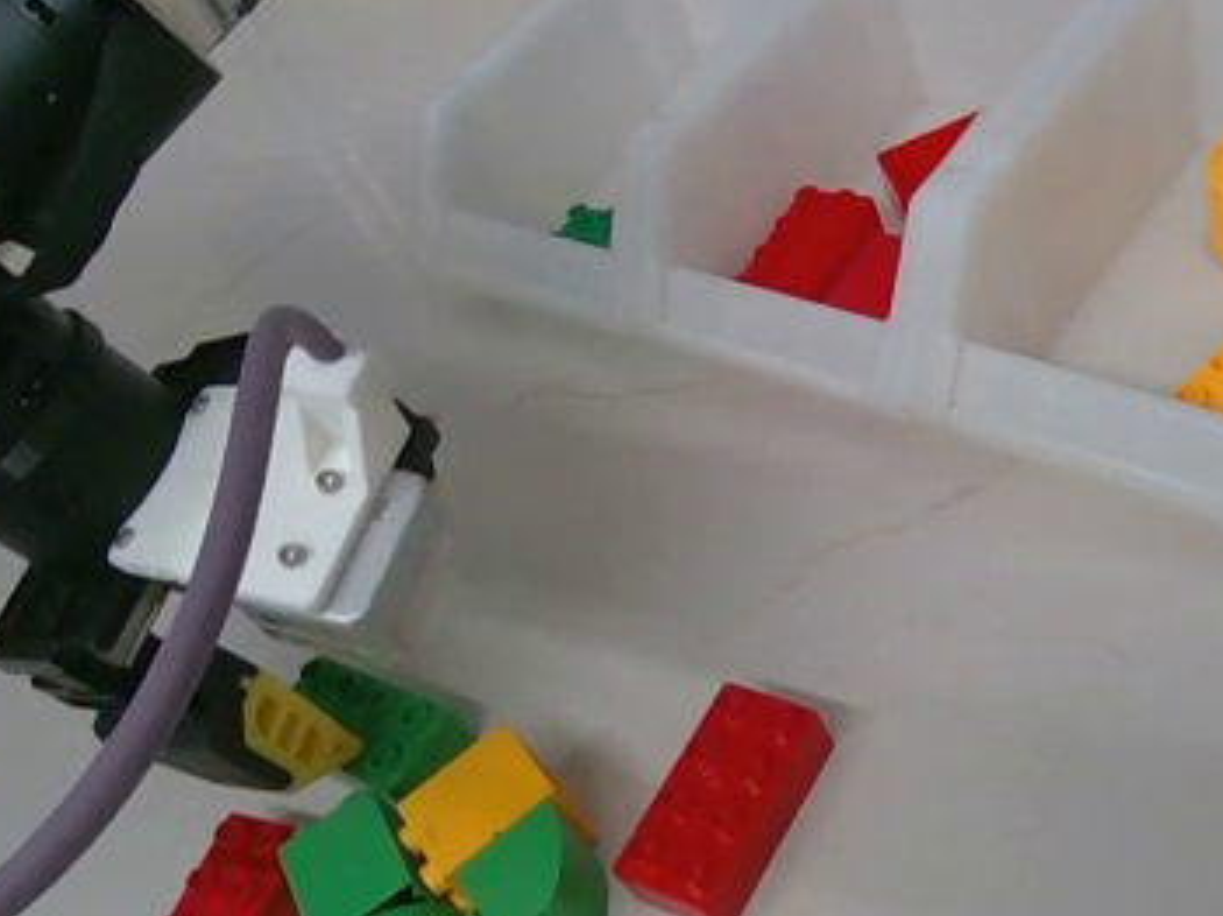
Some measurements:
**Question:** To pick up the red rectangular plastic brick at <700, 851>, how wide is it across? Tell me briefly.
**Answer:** The estimated width of the red rectangular plastic brick at <700, 851> is 1.4 inches.

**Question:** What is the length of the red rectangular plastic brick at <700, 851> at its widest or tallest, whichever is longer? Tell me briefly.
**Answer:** The longest visible dimension of the red rectangular plastic brick at <700, 851> is 2.5 inches.

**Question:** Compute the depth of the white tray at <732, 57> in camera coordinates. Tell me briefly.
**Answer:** In this image, the depth of the white tray at <732, 57> is roughly 19.0 inches.

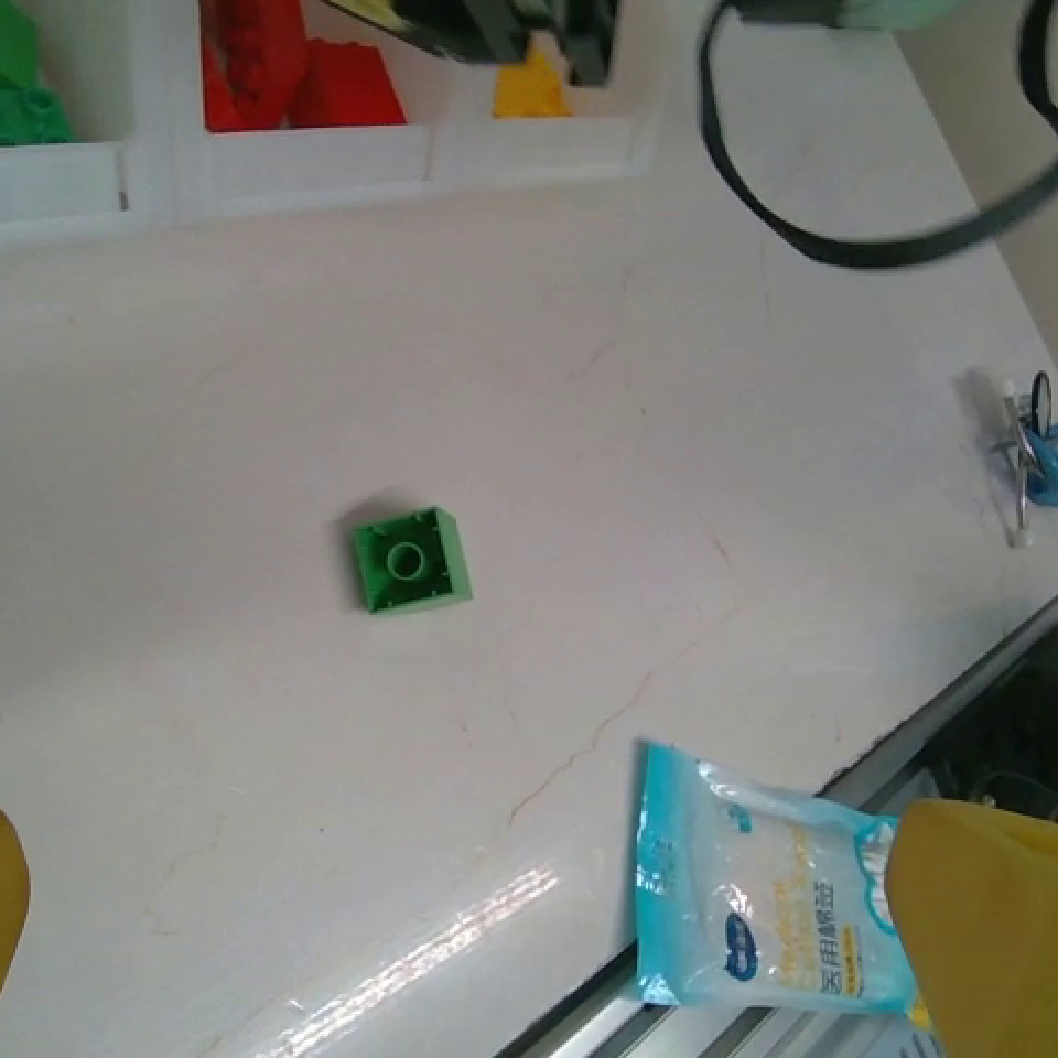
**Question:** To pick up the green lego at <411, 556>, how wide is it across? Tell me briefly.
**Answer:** The estimated width of the green lego at <411, 556> is 1.4 inches.

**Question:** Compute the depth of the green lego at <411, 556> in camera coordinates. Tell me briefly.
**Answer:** In this image, the depth of the green lego at <411, 556> is roughly 12.0 inches.

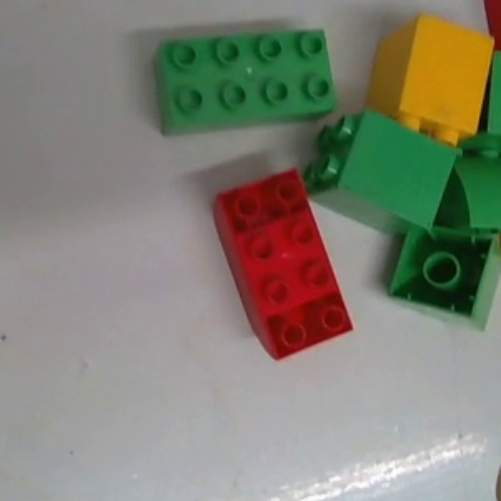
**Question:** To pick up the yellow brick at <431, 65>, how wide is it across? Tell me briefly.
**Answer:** The estimated width of the yellow brick at <431, 65> is 1.7 inches.

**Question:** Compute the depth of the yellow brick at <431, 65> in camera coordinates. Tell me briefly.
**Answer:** In this image, the depth of the yellow brick at <431, 65> is roughly 9.3 inches.

